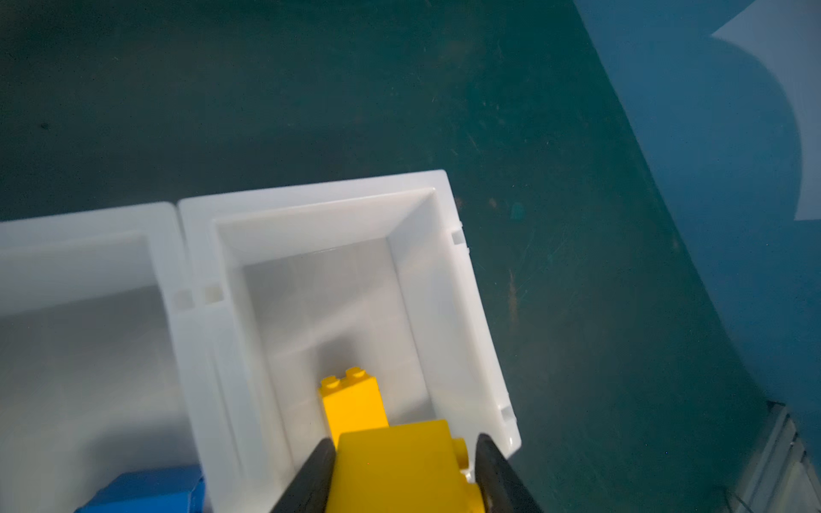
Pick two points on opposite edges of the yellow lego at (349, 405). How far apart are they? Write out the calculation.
Actual size: about 3.1 cm
Opposite edges: (325, 413), (380, 396)
Size in the image = sqrt((380 - 325)^2 + (413 - 396)^2) = 58 px
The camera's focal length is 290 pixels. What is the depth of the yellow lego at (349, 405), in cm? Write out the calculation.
Distance from the camera = focal length * actual size / size in the image = 290 * 3.1 / 58 = 15.5 cm
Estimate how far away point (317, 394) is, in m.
0.180
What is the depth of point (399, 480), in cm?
7.8
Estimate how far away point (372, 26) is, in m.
0.236
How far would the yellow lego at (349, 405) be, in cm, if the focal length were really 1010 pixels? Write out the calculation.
Distance from the camera = focal length * actual size / size in the image = 1010 * 3.1 / 58 = 54.0 cm
